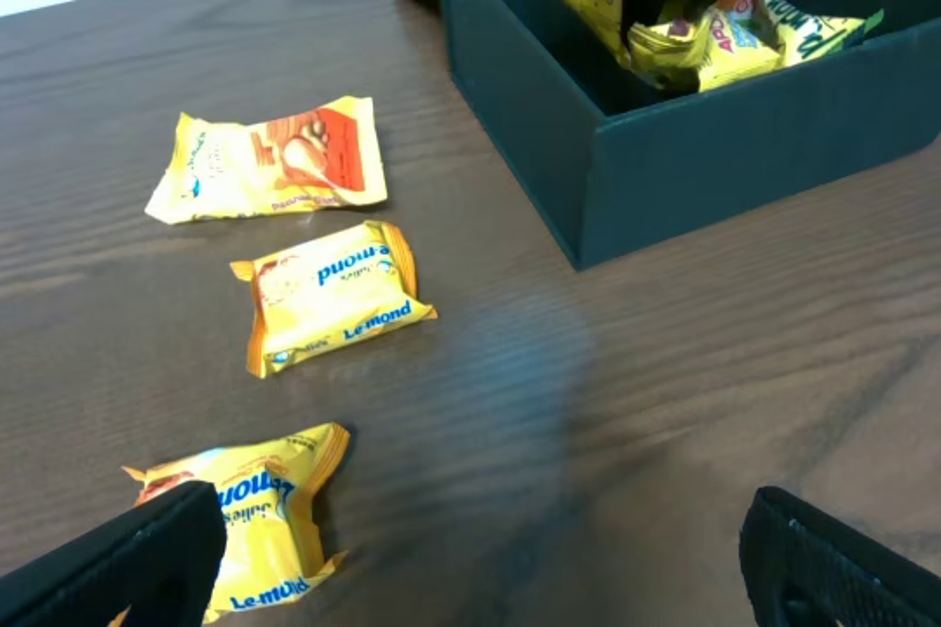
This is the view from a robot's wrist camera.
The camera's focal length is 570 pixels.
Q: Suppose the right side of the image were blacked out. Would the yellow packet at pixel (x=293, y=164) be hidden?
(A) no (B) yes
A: (A)
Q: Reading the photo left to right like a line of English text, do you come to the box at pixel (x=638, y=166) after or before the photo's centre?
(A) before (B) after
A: (B)
